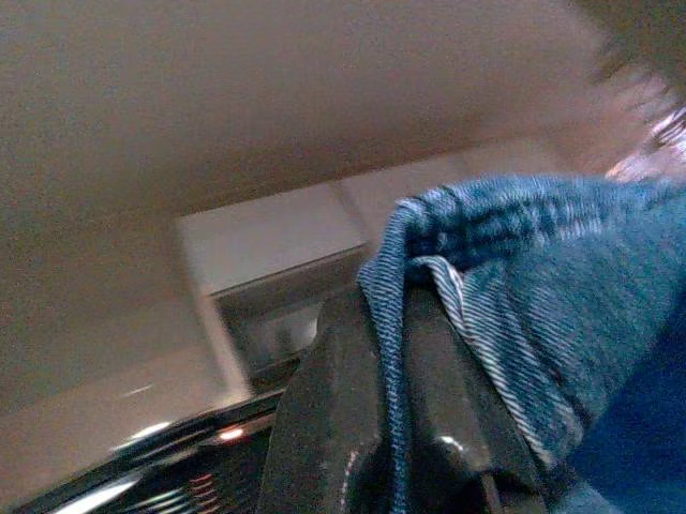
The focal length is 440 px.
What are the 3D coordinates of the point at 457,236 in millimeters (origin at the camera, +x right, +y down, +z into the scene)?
(22, -4, 85)

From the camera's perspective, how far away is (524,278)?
77mm

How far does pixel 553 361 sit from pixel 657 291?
0.120ft

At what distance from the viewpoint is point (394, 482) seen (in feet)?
0.199

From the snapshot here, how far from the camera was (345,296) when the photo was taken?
7.7cm

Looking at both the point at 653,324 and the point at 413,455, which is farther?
the point at 653,324

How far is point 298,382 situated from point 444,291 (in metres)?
0.029

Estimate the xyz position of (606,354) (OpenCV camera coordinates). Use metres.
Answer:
(0.044, 0.016, 0.073)

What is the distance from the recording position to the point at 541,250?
3.43 inches

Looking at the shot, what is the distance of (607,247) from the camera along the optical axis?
0.296ft

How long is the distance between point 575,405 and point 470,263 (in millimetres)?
32

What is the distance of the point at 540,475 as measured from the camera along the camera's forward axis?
6.0cm

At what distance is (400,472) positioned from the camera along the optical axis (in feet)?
0.198

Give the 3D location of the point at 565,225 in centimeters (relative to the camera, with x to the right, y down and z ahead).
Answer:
(4.7, -0.7, 9.3)

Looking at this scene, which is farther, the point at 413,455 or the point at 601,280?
the point at 601,280

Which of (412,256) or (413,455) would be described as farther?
(412,256)

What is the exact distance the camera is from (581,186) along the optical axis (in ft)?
0.334

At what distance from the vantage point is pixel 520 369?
0.218 ft

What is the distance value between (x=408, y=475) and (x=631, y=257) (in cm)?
6.6

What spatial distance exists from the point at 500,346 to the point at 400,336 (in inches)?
0.62

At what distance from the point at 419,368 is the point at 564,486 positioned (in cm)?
2.9
